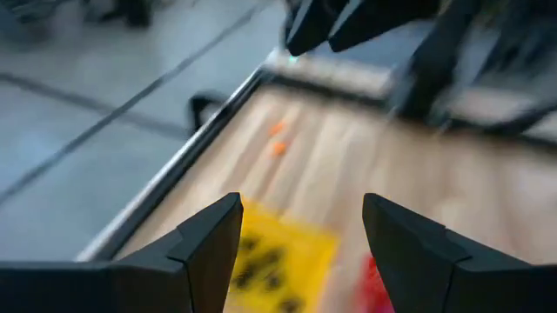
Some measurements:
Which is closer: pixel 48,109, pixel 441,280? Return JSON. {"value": "pixel 441,280"}
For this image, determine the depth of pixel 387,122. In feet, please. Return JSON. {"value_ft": 2.0}
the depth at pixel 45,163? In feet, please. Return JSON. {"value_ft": 5.3}
